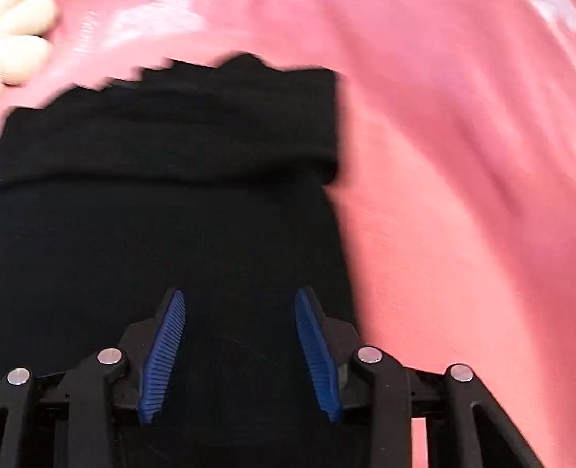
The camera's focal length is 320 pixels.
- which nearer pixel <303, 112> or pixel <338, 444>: pixel <338, 444>
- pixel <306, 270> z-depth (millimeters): 150
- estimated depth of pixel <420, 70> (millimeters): 286
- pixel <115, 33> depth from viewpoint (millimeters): 486
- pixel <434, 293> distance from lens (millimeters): 177
